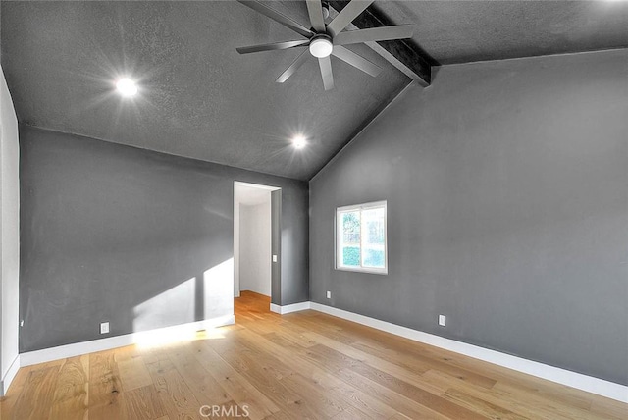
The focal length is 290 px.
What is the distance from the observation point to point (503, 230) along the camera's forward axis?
3.22 metres

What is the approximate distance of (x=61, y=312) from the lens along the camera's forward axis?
3.37 metres

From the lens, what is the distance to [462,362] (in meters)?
3.24

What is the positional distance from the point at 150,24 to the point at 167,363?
3421 mm

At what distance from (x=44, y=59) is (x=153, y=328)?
130 inches

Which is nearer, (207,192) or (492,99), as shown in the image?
(492,99)

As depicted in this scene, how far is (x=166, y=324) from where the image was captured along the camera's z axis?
4.09 meters

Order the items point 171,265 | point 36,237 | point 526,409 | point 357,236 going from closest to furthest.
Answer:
point 526,409
point 36,237
point 171,265
point 357,236

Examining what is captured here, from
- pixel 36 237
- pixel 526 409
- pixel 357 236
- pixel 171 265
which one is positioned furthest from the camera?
pixel 357 236

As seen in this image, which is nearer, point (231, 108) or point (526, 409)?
point (526, 409)

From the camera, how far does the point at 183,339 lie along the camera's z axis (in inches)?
157

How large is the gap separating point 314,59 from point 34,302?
4201 mm

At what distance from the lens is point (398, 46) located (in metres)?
3.36

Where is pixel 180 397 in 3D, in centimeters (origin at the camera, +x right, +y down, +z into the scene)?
(-117, 164, 253)

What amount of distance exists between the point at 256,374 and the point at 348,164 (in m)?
3.46

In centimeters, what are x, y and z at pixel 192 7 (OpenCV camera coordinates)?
(-106, -177, 253)

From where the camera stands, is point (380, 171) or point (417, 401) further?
point (380, 171)

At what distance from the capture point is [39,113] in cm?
320

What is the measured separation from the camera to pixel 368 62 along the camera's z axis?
8.96 feet

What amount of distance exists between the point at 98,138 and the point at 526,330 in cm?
547

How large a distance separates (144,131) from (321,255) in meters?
3.50

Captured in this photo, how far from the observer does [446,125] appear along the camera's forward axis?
3.79m

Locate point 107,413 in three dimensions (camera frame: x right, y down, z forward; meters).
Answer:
(-1.65, 1.62, 2.31)
